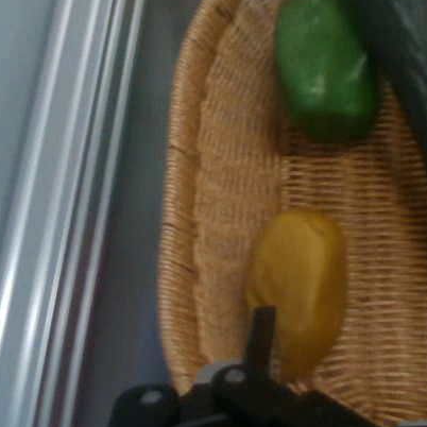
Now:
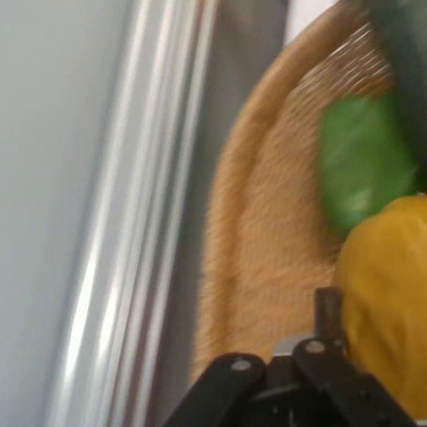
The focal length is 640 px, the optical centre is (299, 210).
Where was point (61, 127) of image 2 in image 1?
[3, 37]
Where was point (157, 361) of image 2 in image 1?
[95, 275]
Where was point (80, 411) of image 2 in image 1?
[16, 316]
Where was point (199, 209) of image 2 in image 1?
[139, 134]
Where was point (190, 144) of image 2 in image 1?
[133, 69]
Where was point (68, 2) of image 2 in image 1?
out of view
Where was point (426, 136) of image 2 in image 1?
[380, 21]
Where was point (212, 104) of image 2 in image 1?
[155, 34]
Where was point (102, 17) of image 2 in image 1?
out of view
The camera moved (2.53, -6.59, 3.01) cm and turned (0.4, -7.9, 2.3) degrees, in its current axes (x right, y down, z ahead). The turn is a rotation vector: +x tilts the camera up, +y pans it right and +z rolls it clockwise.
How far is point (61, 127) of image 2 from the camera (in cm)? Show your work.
Same point in image 1: (3, 37)
Lens distortion: too large to triangulate
Depth: about 57.3 cm
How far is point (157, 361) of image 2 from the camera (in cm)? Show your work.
Same point in image 1: (95, 275)
Lens distortion: small
With the camera's turn undone = (95, 275) rotated by (-0.4, 7.9, -2.3) degrees = (191, 283)
Disparity in y = 283 - 361 = -78 px
Pixels from centre = 283 - 210 = 73 px
Depth = (focal length * move down - pixels from centre * move ahead) / disparity = (640 * (-6.59) - 73 * 3.01) / (-78) = (-4217.6 - 219.73) / (-78) = -4437.33 / (-78) = 56.9 cm
